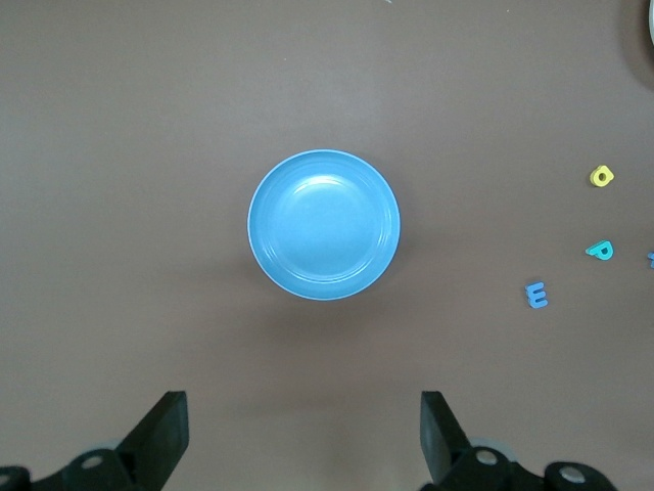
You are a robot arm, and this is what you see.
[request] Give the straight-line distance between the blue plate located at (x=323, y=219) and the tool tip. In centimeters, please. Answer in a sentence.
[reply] The Euclidean distance from the gripper fingertips to the blue plate located at (x=323, y=219) is 38.3 cm.
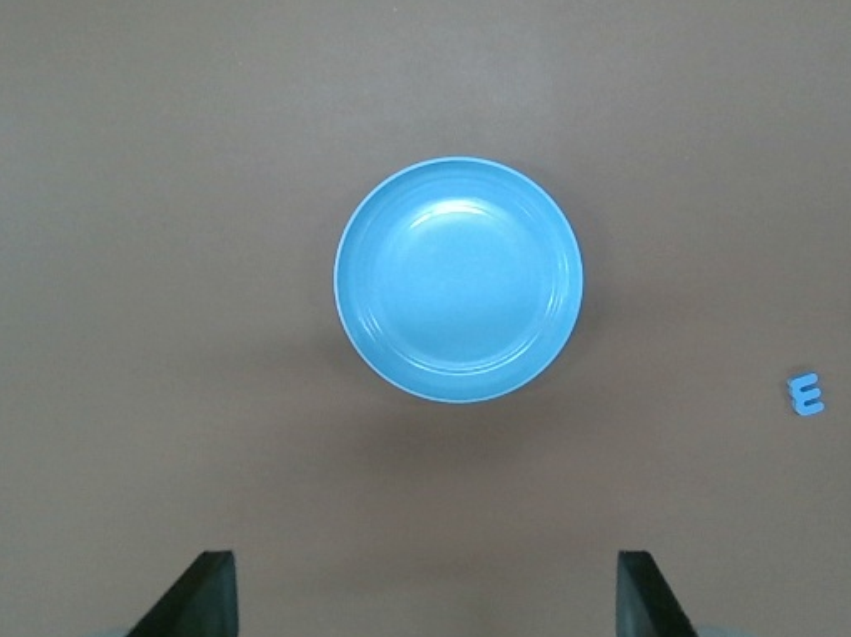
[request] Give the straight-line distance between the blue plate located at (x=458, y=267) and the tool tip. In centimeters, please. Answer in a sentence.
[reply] The Euclidean distance from the gripper fingertips to the blue plate located at (x=458, y=267) is 38.3 cm.
